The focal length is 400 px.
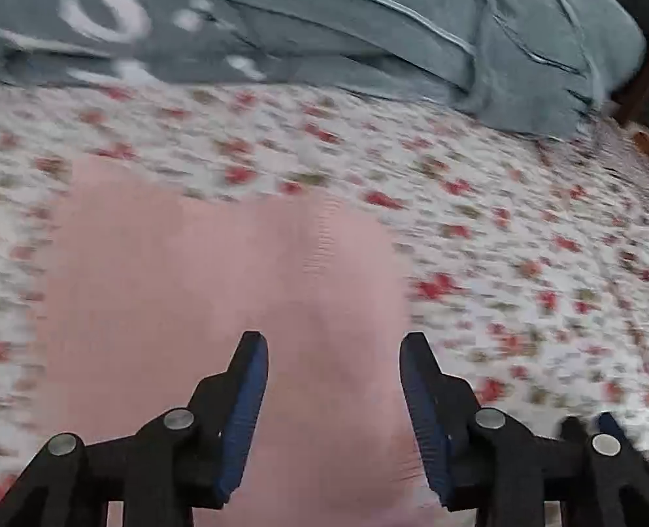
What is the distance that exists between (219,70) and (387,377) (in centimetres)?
36.1

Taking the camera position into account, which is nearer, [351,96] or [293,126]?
[293,126]

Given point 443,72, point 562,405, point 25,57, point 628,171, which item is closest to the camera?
point 562,405

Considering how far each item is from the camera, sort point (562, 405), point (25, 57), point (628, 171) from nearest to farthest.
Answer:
1. point (562, 405)
2. point (25, 57)
3. point (628, 171)

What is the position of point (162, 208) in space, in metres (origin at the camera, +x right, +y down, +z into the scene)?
(-0.127, -0.042, 0.294)

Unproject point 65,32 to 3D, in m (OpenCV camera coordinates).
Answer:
(-0.276, -0.237, 0.305)

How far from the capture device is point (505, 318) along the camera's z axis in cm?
30.8

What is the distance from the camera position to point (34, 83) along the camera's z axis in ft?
1.114

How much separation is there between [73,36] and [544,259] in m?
0.551

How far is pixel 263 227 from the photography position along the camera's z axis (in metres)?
0.301

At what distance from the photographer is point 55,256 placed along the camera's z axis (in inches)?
9.83

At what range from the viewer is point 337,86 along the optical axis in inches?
17.85

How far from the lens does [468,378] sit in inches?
10.34

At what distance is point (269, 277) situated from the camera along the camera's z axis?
0.910 ft

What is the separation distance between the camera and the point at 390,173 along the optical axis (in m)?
0.385

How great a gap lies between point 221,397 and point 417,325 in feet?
0.699

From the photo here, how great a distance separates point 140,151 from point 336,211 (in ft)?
0.620

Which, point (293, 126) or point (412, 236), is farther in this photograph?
point (293, 126)

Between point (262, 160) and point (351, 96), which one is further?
point (351, 96)

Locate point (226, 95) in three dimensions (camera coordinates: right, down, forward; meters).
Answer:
(-0.108, -0.182, 0.402)

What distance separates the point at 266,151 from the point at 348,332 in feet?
0.650

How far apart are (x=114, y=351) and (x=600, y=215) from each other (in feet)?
1.937

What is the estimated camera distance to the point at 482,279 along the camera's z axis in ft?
1.086
